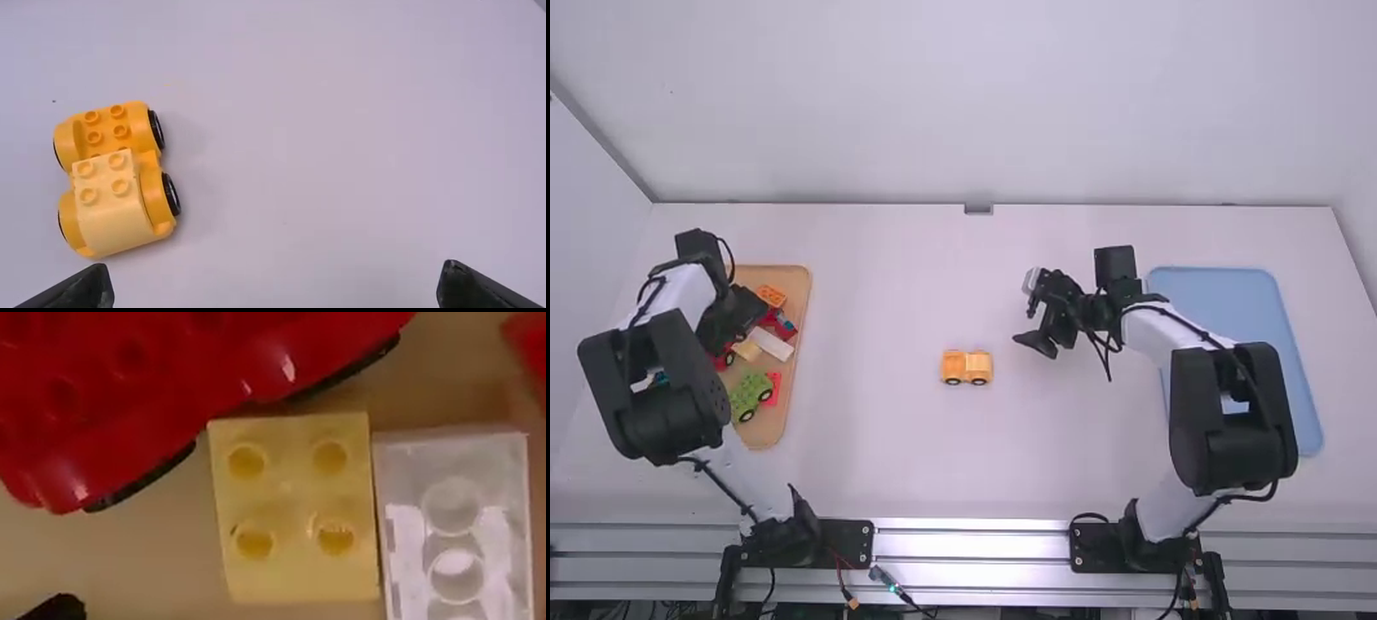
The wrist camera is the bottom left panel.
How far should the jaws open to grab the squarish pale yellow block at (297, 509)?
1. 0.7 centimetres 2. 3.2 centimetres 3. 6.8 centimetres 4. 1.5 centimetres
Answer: 2
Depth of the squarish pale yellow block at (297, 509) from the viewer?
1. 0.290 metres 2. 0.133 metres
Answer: 2
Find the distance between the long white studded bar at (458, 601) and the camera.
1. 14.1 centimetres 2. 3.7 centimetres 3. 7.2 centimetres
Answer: 1
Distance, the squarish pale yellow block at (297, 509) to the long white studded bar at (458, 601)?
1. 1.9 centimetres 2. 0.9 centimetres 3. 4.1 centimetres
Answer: 3
